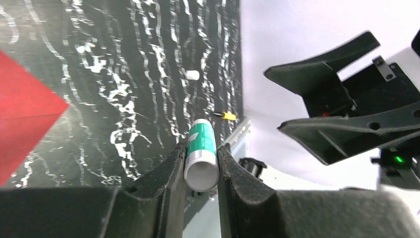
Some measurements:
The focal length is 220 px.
How much distance separates the camera from point (200, 44), in cm? Just the number.
=> 51.6
What's the range from the camera to point (372, 16), in cm? Just the number.
=> 57.5
Give me the depth of the green-and-white glue stick seen at (201, 150). Use cm. Just the number.
=> 12.5
I need to know which is nearer the camera, point (64, 19) or point (256, 194).
=> point (256, 194)
What distance is point (90, 158) from the camera at, in cm? Just the number.
=> 30.9
